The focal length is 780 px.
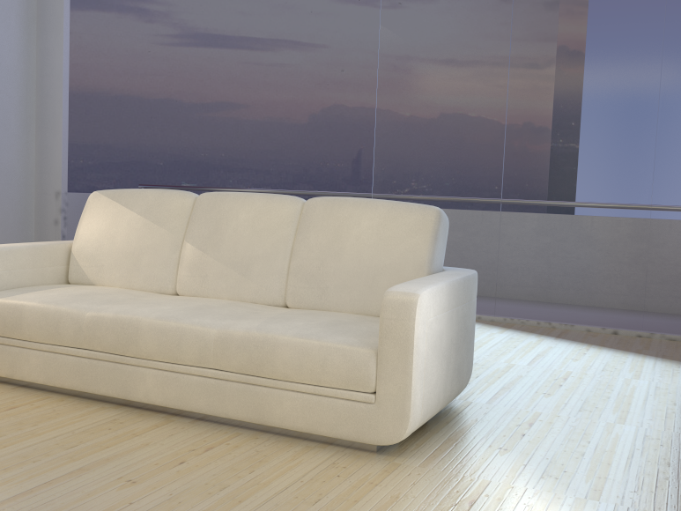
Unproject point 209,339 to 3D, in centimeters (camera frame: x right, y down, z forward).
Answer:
(-48, 31, 288)

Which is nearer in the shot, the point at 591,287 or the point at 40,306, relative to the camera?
the point at 40,306

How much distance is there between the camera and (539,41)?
541 cm

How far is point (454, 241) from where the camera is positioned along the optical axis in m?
5.74

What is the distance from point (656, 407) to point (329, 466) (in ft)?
5.52

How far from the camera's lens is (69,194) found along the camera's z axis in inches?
288

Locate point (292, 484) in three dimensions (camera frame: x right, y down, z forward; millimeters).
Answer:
(-142, 684, 2337)

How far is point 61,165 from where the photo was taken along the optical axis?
721 cm

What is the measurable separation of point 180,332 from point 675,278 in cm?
357

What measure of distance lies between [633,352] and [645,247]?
2.90ft

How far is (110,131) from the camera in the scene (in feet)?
34.5

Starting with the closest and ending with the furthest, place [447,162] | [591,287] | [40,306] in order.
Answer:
1. [40,306]
2. [591,287]
3. [447,162]

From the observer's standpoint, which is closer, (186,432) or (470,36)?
(186,432)

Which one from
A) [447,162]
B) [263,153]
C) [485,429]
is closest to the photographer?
[485,429]

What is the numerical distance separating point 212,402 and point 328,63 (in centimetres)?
898

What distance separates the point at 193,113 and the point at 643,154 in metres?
7.04

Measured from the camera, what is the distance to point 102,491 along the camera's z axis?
222 cm

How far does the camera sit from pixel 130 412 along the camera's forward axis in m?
3.00

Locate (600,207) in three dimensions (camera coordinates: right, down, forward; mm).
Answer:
(1762, -325, 5308)

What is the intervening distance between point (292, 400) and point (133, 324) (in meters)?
0.73

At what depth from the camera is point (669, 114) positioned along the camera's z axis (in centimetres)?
510

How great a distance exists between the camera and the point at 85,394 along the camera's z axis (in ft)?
10.4

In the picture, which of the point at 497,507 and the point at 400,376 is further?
the point at 400,376
